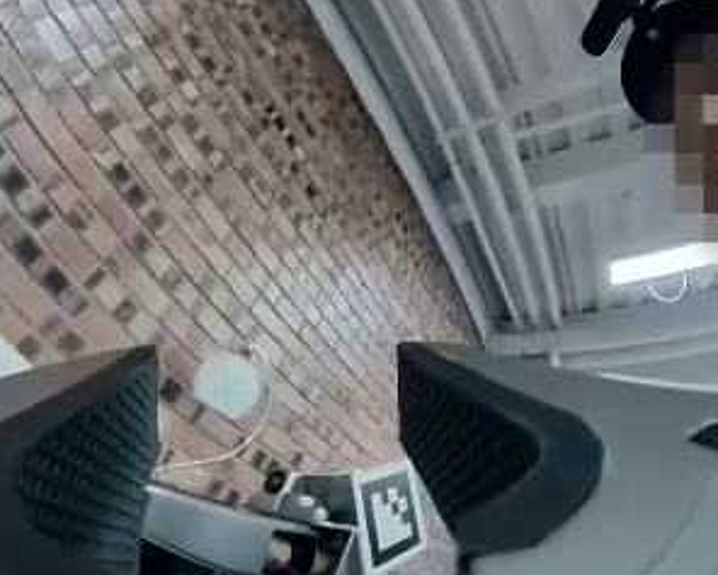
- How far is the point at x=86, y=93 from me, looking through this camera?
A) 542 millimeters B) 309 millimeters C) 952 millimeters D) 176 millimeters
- A
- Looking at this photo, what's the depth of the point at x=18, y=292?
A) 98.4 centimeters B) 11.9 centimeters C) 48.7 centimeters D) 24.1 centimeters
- C
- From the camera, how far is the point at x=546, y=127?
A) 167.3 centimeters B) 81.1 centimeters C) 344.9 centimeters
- A
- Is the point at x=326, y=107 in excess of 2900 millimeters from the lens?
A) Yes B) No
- B
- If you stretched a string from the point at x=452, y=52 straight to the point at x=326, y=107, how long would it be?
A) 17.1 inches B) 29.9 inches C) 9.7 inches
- B
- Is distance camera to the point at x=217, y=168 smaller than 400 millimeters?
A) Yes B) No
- B
